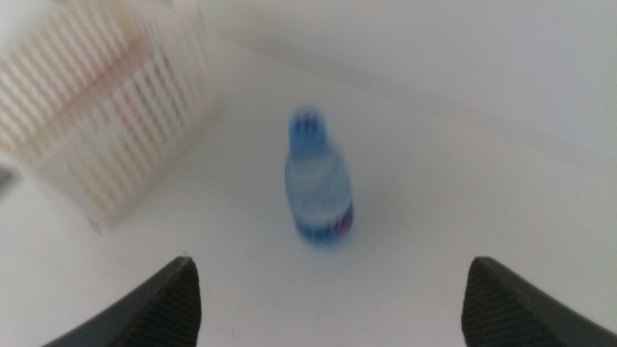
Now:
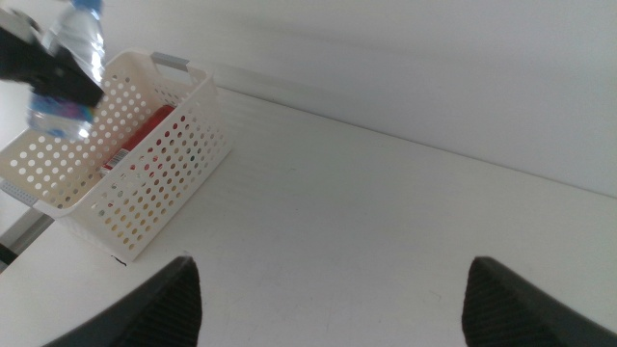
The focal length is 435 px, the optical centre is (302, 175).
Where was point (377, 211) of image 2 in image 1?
[381, 181]
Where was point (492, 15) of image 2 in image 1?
out of view
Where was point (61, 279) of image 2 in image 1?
[30, 243]
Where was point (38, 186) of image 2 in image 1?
[5, 140]
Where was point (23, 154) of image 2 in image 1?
out of view
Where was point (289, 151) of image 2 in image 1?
[286, 112]
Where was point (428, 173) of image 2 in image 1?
[439, 140]
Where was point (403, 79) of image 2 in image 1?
[418, 33]
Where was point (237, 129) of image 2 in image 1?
[229, 86]
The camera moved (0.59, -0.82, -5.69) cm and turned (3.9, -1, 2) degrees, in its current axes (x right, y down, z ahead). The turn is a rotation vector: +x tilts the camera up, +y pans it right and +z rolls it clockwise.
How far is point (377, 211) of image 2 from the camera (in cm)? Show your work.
Same point in image 1: (381, 181)
Lens distortion: small
Without the rotation = (381, 181) rotated by (-3.9, 1, -2) degrees = (390, 208)
Parallax in x = 390 - 377 = 13 px
Pixels from centre = 390 - 302 = 88 px
Depth = (focal length * move right - pixels from centre * move ahead) / parallax = (435 * 0.59 - 88 * (-5.69)) / 13 = (256.65 - (-500.72)) / 13 = 757.37 / 13 = 58.3 cm
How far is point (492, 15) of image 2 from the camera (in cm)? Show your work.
Same point in image 1: out of view, so can't triangulate
Depth: about 44.4 cm
